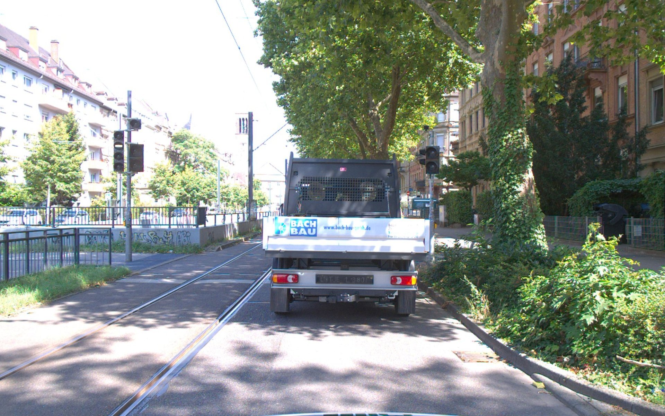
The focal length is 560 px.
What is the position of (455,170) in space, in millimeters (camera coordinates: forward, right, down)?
(40261, 8488, -2316)

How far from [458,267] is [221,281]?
487cm

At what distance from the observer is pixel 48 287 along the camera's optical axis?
944 cm

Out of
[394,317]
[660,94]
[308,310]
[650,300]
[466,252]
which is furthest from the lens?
[660,94]

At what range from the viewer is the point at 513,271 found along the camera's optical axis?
8033mm

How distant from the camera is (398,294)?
716 cm

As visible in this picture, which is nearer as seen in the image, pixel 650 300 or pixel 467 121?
pixel 650 300

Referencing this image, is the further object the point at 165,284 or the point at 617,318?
the point at 165,284

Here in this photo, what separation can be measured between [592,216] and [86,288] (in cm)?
1769

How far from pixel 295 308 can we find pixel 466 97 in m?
54.1

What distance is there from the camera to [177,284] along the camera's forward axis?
11.3 metres

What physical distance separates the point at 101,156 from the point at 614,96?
223ft

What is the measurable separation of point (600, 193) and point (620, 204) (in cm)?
190

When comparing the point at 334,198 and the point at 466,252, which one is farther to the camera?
the point at 466,252

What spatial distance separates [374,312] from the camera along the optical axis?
323 inches

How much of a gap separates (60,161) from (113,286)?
38.1 meters

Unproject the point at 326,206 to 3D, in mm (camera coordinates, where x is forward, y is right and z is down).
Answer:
(9209, -187, 21)

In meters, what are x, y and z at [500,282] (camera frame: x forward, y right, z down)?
(8.12, 2.36, 1.07)

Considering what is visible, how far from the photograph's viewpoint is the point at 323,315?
7831 millimetres

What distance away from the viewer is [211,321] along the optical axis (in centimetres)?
759

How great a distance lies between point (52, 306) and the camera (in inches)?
338

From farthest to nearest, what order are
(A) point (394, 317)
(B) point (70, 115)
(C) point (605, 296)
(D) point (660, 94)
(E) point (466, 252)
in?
(B) point (70, 115) → (D) point (660, 94) → (E) point (466, 252) → (A) point (394, 317) → (C) point (605, 296)

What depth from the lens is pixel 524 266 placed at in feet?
25.7
